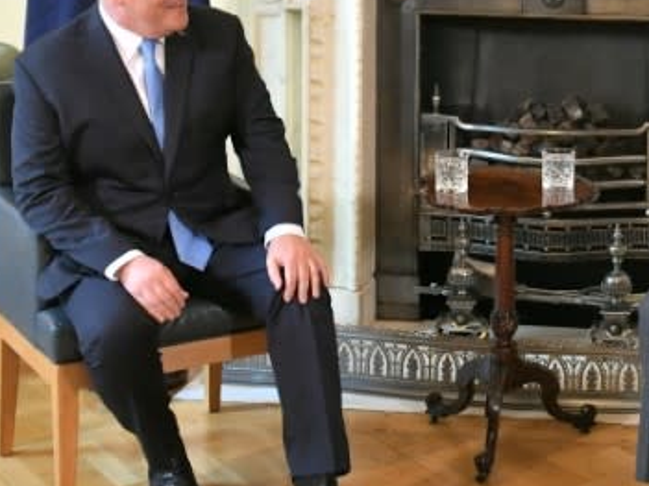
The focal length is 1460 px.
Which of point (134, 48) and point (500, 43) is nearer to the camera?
point (134, 48)

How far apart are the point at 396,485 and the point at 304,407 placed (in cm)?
44

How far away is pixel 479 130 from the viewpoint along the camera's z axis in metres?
4.03

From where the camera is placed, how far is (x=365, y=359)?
363cm

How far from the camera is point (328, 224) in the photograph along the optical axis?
13.2ft

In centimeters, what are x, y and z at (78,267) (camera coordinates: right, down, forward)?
(-47, 5, 289)

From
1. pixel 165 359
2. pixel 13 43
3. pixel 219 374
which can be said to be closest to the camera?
pixel 165 359

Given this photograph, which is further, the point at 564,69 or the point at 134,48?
the point at 564,69

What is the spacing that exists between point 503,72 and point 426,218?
473mm

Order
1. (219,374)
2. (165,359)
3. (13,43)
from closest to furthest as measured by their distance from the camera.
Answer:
1. (165,359)
2. (219,374)
3. (13,43)

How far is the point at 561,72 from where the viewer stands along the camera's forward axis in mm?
4100

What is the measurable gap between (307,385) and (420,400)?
2.76 feet

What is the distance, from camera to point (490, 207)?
10.2ft

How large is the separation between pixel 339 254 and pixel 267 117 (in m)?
1.03

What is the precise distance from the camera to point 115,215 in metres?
2.94

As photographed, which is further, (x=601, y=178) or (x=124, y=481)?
(x=601, y=178)

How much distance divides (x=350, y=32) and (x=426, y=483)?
4.41ft

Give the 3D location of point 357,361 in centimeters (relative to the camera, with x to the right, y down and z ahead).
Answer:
(8, 29, 365)

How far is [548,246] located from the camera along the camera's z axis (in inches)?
160

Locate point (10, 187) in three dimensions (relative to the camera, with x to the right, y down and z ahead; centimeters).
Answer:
(-65, -12, 311)

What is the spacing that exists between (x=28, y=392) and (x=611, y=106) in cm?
175

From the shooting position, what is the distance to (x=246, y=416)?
3574 mm

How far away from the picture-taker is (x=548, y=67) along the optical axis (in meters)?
4.11
